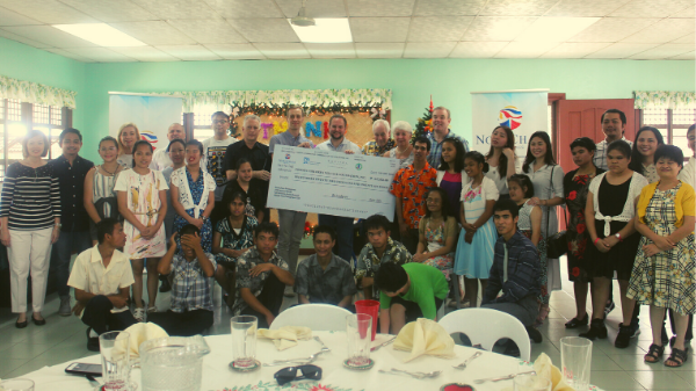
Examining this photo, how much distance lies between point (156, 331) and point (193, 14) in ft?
15.8

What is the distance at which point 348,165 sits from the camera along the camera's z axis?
4223 millimetres

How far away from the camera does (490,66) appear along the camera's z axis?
303 inches

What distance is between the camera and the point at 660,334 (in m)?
3.16

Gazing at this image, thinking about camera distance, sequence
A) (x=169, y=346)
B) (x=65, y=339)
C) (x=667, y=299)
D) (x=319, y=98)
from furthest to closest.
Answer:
(x=319, y=98) > (x=65, y=339) > (x=667, y=299) > (x=169, y=346)

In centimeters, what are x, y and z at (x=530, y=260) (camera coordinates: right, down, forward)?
(120, 43, 297)

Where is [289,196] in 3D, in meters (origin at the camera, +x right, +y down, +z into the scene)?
(-0.56, 0.01, 4.28)

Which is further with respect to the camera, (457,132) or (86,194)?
(457,132)

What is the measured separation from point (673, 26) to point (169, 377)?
727cm

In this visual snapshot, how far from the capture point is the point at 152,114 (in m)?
7.24

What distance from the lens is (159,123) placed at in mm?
7277

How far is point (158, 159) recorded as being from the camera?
5.34 meters

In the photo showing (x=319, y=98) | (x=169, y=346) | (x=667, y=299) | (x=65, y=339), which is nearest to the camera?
(x=169, y=346)

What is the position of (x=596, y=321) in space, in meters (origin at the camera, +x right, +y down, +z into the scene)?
(1.98, 1.01, 3.59)

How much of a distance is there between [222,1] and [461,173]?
10.6 feet

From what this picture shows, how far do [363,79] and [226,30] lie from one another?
2.50 metres

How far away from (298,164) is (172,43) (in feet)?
12.4

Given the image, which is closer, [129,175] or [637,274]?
[637,274]

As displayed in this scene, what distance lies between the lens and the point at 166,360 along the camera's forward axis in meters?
1.02

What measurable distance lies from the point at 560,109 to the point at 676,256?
5.24 m

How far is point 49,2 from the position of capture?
5.09 metres

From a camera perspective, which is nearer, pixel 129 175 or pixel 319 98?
pixel 129 175

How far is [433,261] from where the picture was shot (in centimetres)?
371
